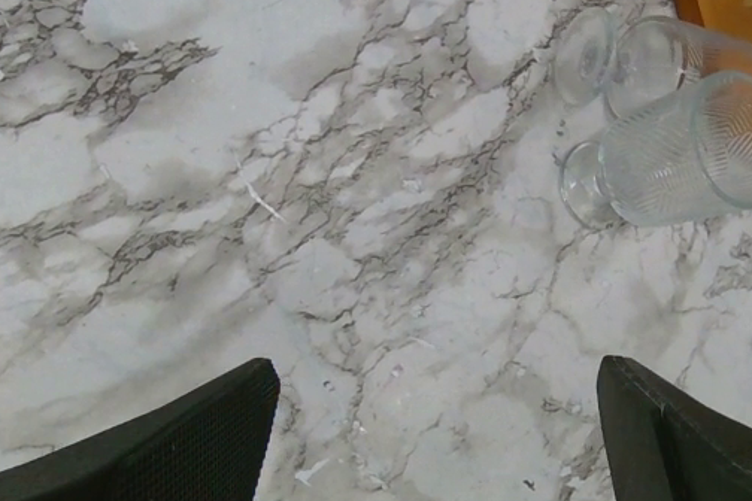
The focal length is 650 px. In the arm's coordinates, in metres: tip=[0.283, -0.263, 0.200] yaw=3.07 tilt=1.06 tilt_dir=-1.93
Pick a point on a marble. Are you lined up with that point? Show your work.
Marble: at (199, 136)
Going straight down, the gripper lands at: (274, 370)
Error right in the image ≈ -0.039 m
Error up in the image ≈ 0.109 m
Image right, in the arm's axes = (cos(yaw), sin(yaw)) = (cos(3.07), sin(3.07)) = (-0.997, 0.072)
Image up, in the arm's axes = (-sin(yaw), cos(yaw)) = (-0.072, -0.997)
Move = error right * image right + error up * image up = -0.039 * (-0.997, 0.072) + 0.109 * (-0.072, -0.997) = (0.031, -0.111) m
Goal = tip + move = (0.283, -0.263) + (0.031, -0.111) = (0.314, -0.374) m
Distance to move = sqrt(0.031^2 + (-0.111)^2) = 0.115 m
Lined up (within 0.02 m)? 0.115 >= 0.02, so no
